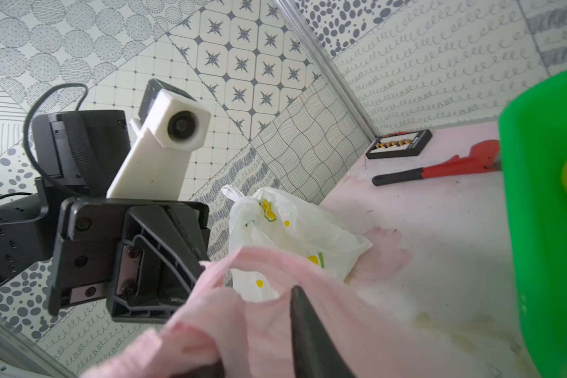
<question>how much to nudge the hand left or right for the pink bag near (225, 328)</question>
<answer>1.1 cm to the left</answer>
